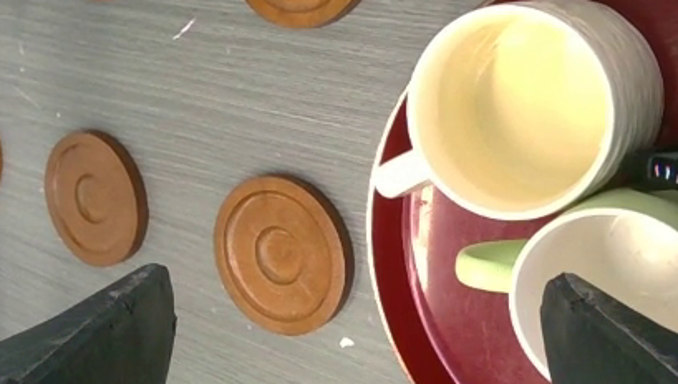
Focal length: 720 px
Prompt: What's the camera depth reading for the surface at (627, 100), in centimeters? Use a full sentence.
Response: From the lens, the surface at (627, 100) is about 28.4 centimetres away.

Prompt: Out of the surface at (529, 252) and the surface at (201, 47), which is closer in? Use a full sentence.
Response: Between the surface at (529, 252) and the surface at (201, 47), the lens is nearest to the surface at (529, 252).

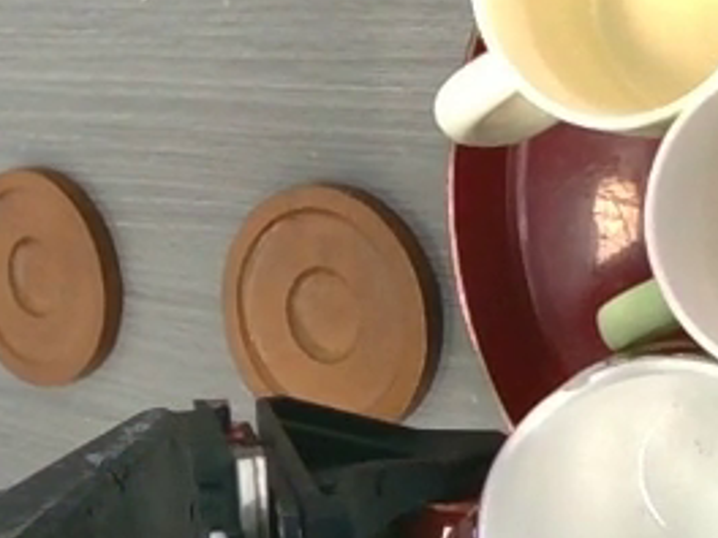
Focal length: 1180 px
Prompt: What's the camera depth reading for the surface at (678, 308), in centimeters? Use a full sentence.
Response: From the lens, the surface at (678, 308) is about 28.9 centimetres away.

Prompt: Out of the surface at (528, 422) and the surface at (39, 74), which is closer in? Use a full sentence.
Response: Between the surface at (528, 422) and the surface at (39, 74), the lens is nearest to the surface at (528, 422).

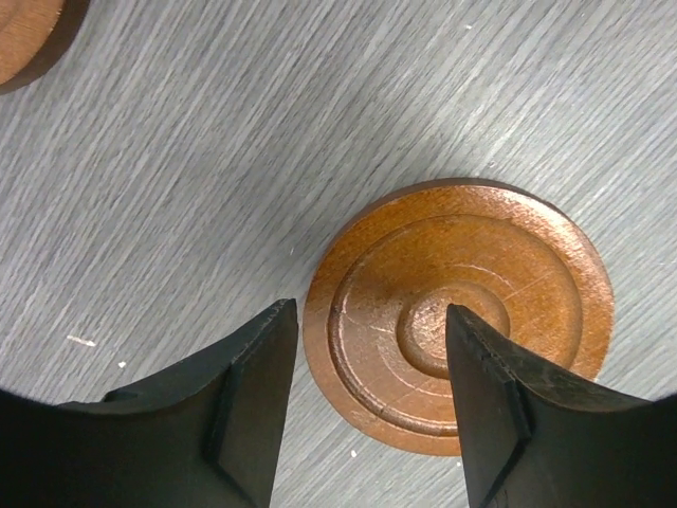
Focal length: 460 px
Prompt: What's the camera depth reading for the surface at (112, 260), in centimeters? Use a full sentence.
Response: From the lens, the surface at (112, 260) is about 17.5 centimetres away.

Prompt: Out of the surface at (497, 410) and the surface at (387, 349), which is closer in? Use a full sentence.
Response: Between the surface at (497, 410) and the surface at (387, 349), the lens is nearest to the surface at (497, 410).

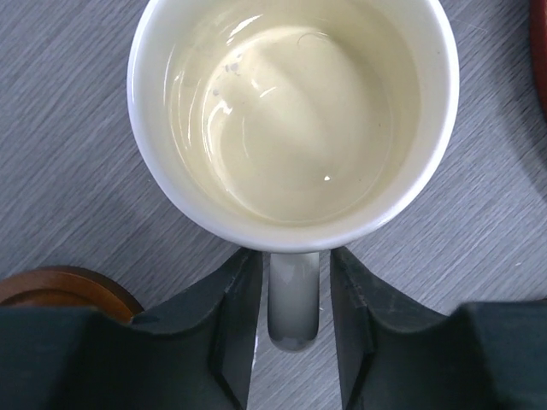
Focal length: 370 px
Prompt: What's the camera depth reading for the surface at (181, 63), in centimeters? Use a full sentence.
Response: From the lens, the surface at (181, 63) is about 12.0 centimetres away.

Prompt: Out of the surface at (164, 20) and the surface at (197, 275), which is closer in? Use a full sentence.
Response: Between the surface at (164, 20) and the surface at (197, 275), the lens is nearest to the surface at (164, 20).

